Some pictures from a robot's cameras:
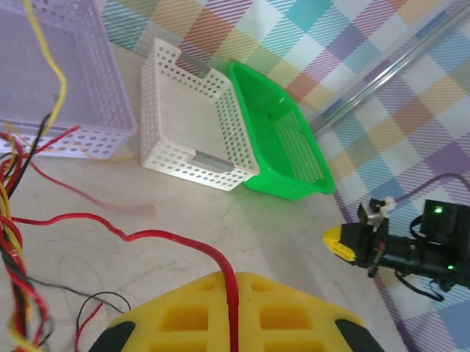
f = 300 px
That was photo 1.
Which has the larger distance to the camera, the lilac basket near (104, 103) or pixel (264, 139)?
pixel (264, 139)
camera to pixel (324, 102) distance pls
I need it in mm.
1018 millimetres
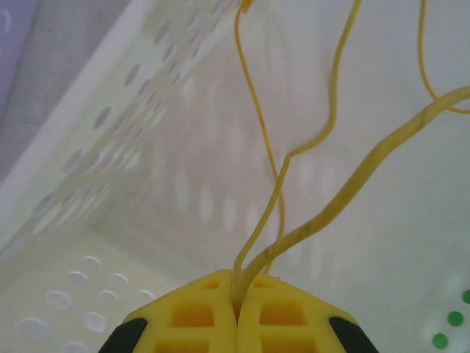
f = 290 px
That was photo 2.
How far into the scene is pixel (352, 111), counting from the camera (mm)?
161 millimetres
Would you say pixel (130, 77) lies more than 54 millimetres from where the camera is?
yes
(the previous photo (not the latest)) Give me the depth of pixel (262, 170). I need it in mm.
586 millimetres
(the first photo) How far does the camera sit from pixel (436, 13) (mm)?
827 millimetres
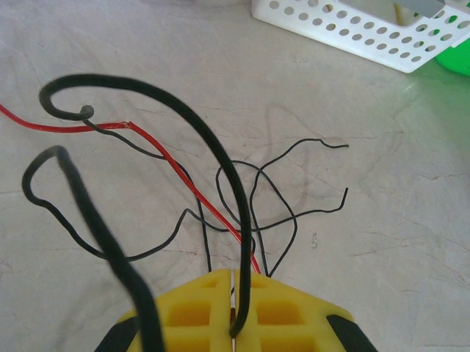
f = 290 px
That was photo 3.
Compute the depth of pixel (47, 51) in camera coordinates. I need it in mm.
197 millimetres
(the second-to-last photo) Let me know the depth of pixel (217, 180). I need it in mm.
154 millimetres
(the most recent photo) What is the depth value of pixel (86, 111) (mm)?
190 millimetres
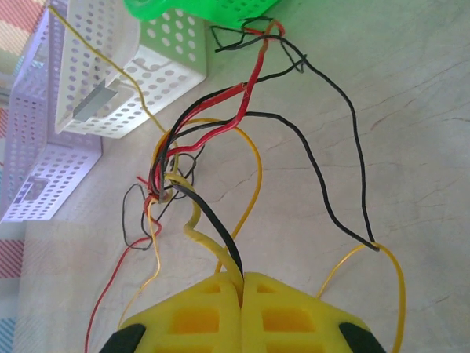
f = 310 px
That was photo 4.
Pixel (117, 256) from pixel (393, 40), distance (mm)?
364 millimetres
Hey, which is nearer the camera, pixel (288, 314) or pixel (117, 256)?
pixel (288, 314)
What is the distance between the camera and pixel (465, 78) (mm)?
158 millimetres
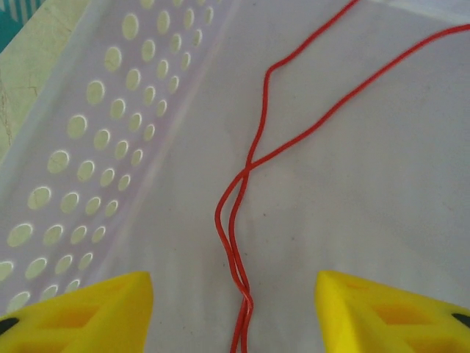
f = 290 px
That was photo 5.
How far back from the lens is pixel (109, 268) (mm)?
161 millimetres
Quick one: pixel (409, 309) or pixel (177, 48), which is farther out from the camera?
pixel (177, 48)
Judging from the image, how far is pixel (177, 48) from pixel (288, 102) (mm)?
67 millimetres
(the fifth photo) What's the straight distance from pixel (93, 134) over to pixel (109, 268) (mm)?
83 millimetres
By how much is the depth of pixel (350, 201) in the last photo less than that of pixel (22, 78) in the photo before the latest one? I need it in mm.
514 millimetres
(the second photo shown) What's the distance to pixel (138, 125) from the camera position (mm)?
124 millimetres
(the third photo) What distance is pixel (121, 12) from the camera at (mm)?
228 millimetres
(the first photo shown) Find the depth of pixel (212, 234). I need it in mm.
517 millimetres
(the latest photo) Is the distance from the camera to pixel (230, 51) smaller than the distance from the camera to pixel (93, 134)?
no
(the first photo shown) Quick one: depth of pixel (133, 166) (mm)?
491 millimetres
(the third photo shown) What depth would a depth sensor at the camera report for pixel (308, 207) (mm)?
220 millimetres
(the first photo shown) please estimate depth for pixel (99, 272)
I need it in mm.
363 millimetres
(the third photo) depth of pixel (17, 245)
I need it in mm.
154 millimetres
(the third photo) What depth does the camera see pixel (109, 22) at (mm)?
221 millimetres
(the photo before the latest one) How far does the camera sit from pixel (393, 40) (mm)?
188 millimetres
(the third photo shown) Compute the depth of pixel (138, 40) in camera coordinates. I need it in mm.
223 millimetres
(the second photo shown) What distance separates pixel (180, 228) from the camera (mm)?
154 millimetres
